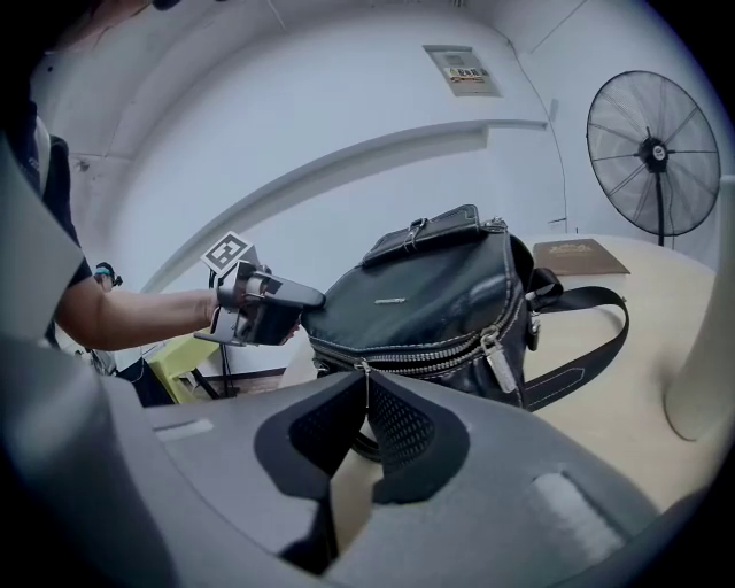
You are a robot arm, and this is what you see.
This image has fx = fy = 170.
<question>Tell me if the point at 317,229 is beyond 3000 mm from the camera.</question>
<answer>Nope</answer>
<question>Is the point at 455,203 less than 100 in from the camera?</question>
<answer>Yep</answer>
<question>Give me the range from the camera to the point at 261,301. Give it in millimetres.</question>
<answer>213 mm</answer>
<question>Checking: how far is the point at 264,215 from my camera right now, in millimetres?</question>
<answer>1125 mm</answer>
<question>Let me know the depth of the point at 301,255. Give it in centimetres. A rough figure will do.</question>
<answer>119 cm</answer>
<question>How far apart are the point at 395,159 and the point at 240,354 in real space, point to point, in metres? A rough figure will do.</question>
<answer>2.18 m</answer>
